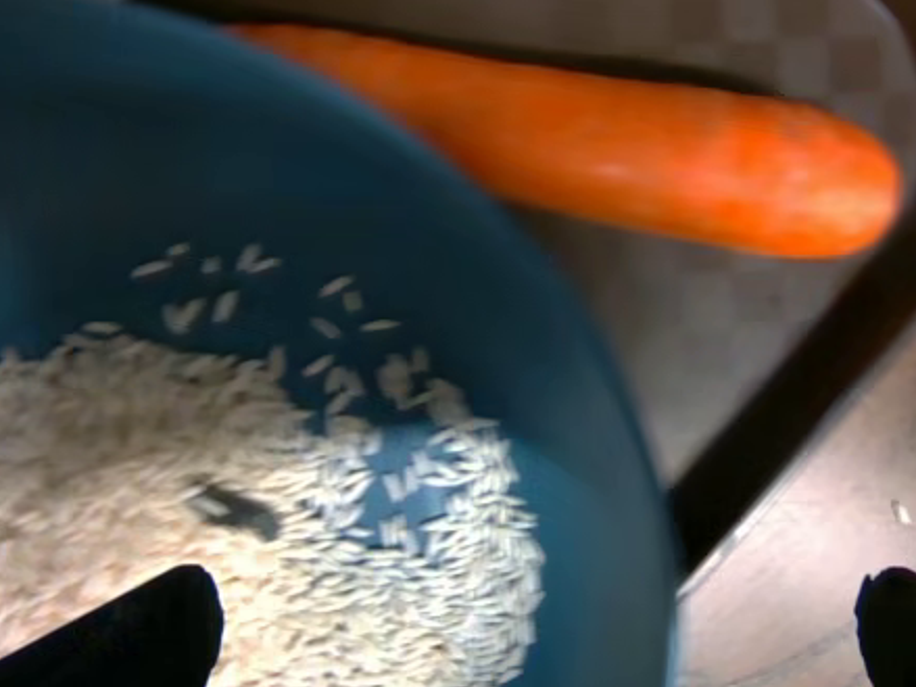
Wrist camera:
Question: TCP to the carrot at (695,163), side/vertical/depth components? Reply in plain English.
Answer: The fingertips need to go 1.2in right, 2.0in up and 2.4in forward.

